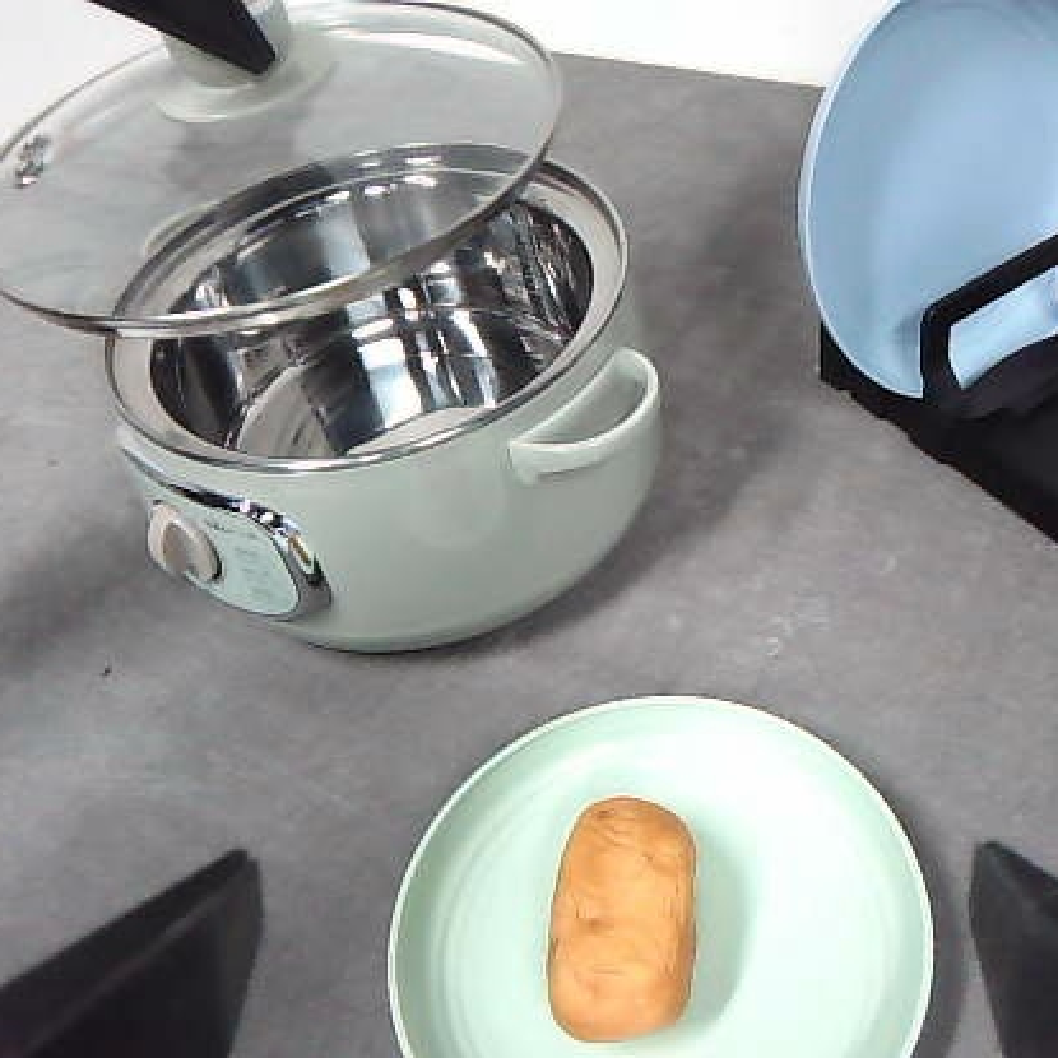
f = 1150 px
will need to grip the potato, how wide is it
Answer in mm. Tell me briefly.
Answer:
Around 49 millimeters across.
longest dimension the potato
Answer in mm. Answer in a sentence.
Answer:
It's about 84 millimeters long.
Which is further into the scene, the blue plate at (970, 121) or the potato? Answer in a sentence.
Answer:
My answer is the blue plate.
